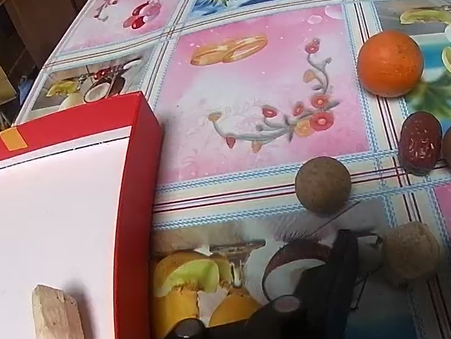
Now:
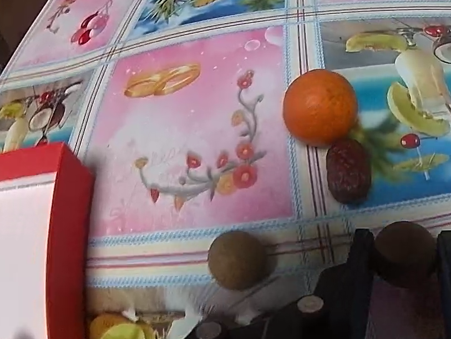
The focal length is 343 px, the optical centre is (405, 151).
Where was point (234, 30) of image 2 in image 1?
[295, 8]
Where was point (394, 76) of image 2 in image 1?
[445, 42]
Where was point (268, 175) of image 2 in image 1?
[343, 118]
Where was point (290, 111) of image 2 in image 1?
[366, 64]
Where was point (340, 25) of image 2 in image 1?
[392, 3]
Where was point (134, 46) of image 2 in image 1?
[195, 25]
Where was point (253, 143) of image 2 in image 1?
[327, 94]
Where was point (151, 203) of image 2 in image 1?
[227, 149]
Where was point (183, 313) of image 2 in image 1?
[263, 242]
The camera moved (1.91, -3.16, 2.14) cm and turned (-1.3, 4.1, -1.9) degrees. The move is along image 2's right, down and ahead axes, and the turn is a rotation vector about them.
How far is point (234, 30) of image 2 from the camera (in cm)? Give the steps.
Same point in image 1: (295, 8)
Lens distortion: too large to triangulate
Depth ≈ 19.2 cm
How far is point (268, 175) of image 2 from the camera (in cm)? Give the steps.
Same point in image 1: (343, 118)
Lens distortion: too large to triangulate
Depth ≈ 14.3 cm
